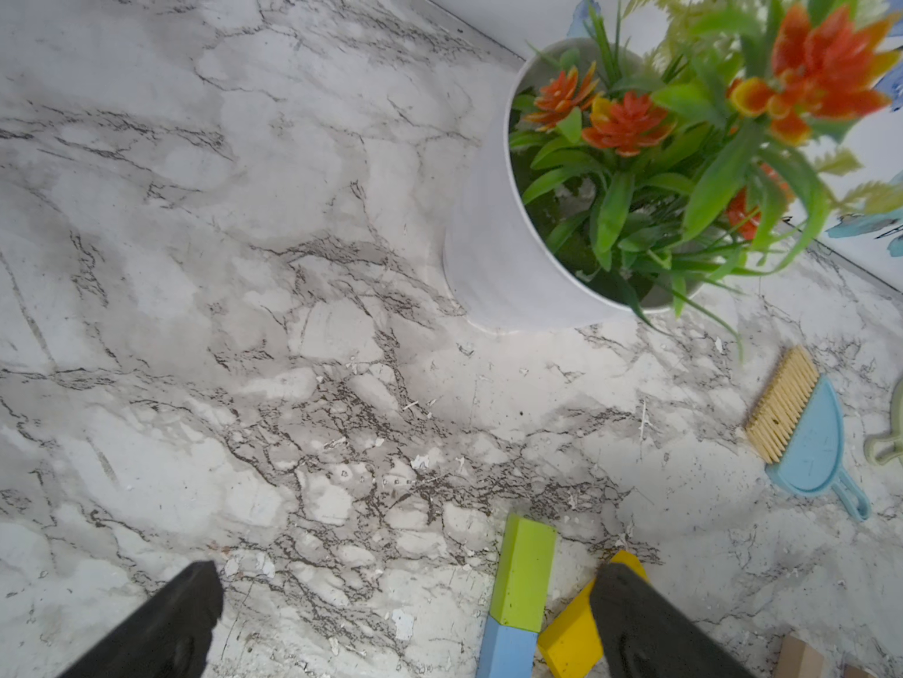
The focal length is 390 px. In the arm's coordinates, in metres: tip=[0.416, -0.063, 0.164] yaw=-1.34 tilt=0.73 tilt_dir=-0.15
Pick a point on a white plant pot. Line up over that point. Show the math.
White plant pot: pixel (493, 261)
Where the gripper would land: (324, 496)
Error right in the picture ≈ 0.069 m
Error up in the picture ≈ 0.114 m
Picture right, in the arm's axes = (cos(yaw), sin(yaw)) = (cos(-1.34), sin(-1.34)) = (0.229, -0.973)
Picture up, in the arm's axes = (-sin(yaw), cos(yaw)) = (0.973, 0.229)
Move = error right × picture right + error up × picture up = 0.069 × (0.229, -0.973) + 0.114 × (0.973, 0.229) = (0.127, -0.041) m
Goal = tip + move = (0.416, -0.063) + (0.127, -0.041) = (0.543, -0.104) m
Distance to move = √(0.127² + (-0.041)²) = 0.133 m
Lined up before moving (within 0.02 m)? 0.133 ≥ 0.02, so no
